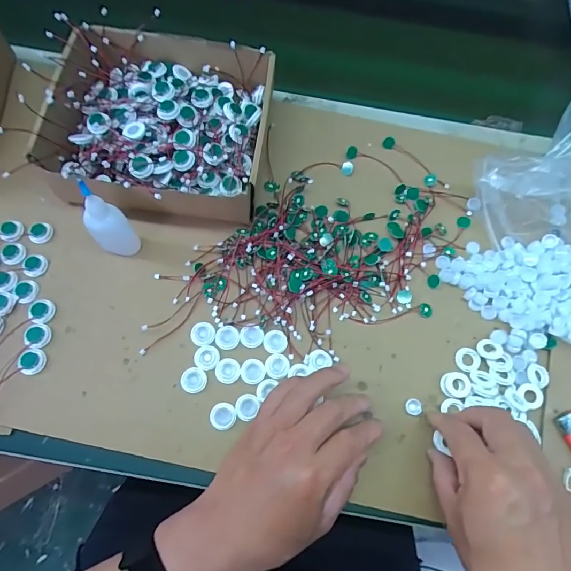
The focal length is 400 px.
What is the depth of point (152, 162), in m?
0.390
